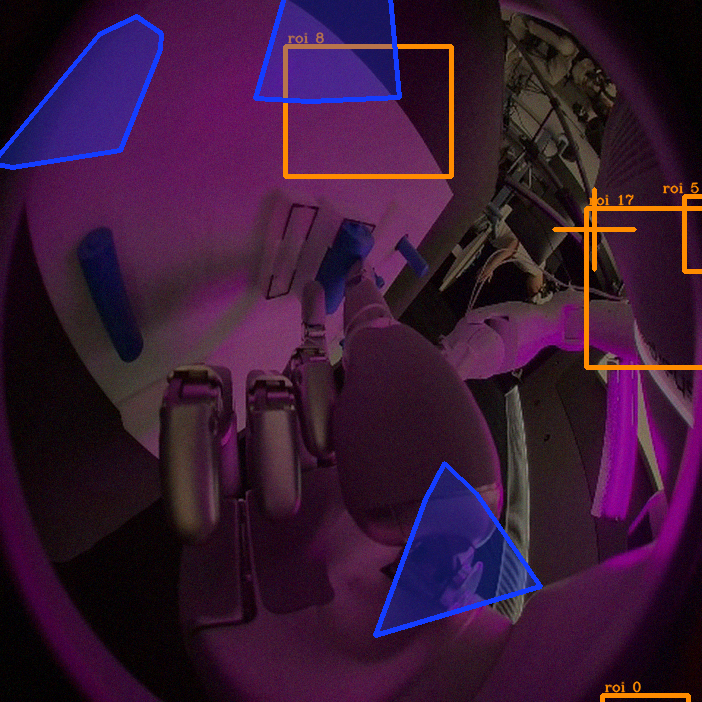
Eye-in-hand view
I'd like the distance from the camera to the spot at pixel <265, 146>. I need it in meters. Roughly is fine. 0.06 metres
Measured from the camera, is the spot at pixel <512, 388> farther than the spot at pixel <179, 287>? yes
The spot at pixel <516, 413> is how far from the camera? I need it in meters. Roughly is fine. 2.02 metres
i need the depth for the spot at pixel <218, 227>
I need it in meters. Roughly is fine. 0.07 metres
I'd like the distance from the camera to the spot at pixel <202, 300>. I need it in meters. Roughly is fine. 0.09 metres
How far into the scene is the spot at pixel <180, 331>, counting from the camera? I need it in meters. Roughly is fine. 0.09 metres
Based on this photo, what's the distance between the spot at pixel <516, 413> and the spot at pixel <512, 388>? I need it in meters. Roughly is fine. 0.40 metres
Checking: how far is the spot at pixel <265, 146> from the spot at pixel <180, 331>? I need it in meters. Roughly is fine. 0.09 metres
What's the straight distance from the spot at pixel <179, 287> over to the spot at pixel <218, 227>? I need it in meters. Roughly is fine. 0.03 metres
